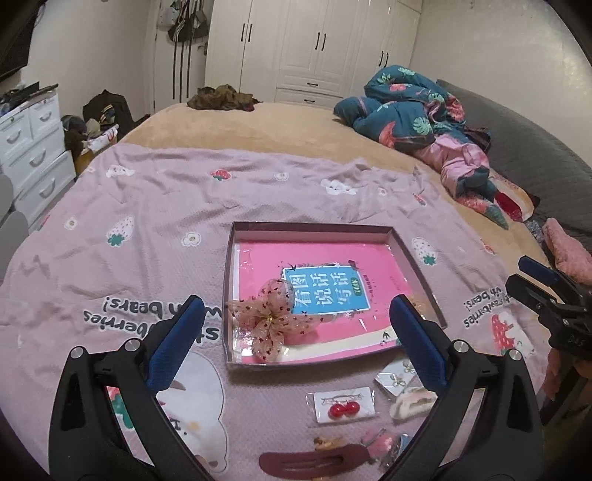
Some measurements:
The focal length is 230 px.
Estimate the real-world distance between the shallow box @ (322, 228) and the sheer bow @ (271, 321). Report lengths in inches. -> roughly 7.8 inches
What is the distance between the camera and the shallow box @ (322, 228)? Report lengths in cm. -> I'd say 39.7 centimetres.
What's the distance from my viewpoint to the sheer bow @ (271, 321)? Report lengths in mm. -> About 252 millimetres from the camera.
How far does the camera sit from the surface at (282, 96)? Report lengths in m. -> It's roughly 2.208 metres from the lens.
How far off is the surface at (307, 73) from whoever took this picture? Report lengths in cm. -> The surface at (307, 73) sits about 205.8 centimetres away.
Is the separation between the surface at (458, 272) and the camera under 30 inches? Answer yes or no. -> yes
